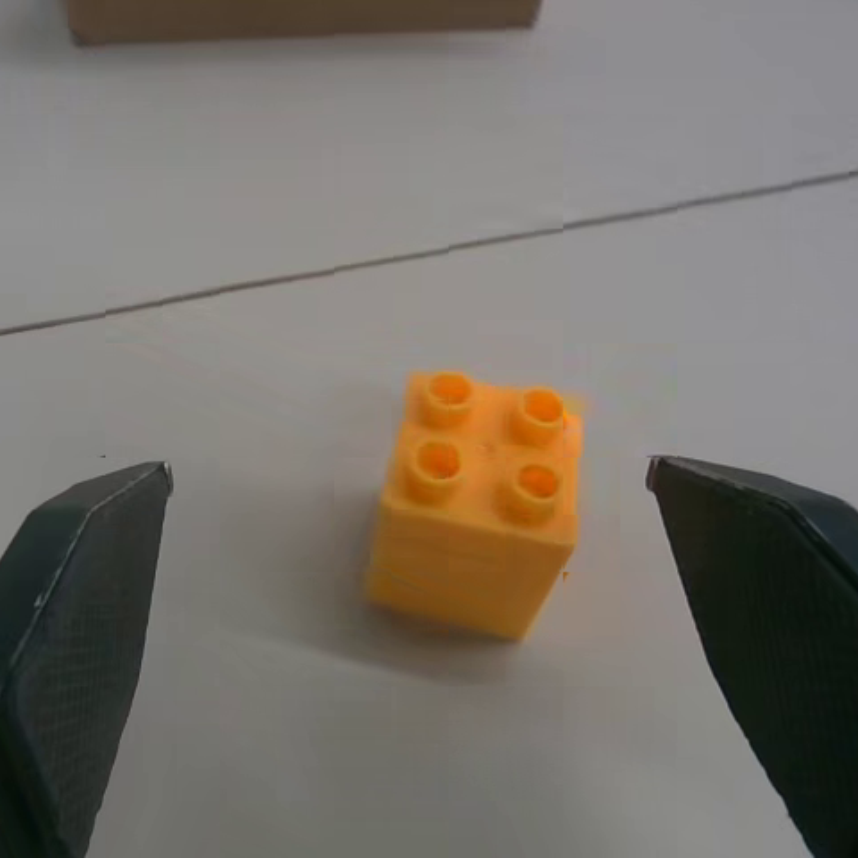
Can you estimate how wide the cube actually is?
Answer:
2.9 centimeters
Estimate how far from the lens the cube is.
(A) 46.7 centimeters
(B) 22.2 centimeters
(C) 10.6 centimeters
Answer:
(C) 10.6 centimeters
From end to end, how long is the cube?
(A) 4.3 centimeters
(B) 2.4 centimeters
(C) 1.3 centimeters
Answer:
(A) 4.3 centimeters
